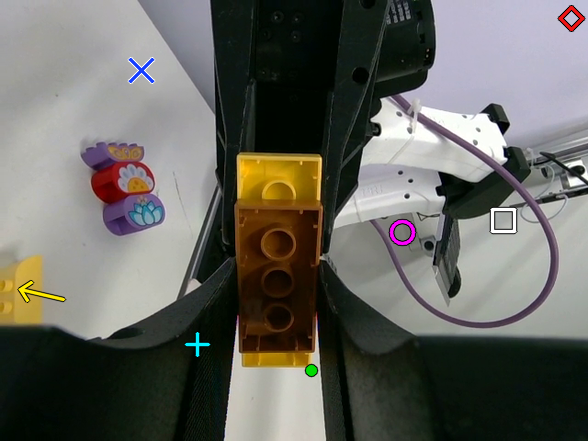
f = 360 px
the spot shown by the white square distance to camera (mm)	1014
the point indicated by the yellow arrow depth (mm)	263
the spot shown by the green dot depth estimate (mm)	784
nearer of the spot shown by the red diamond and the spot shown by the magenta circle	spot shown by the red diamond
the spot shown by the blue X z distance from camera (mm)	515
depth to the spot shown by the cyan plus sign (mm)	78
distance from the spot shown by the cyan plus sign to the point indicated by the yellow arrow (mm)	259
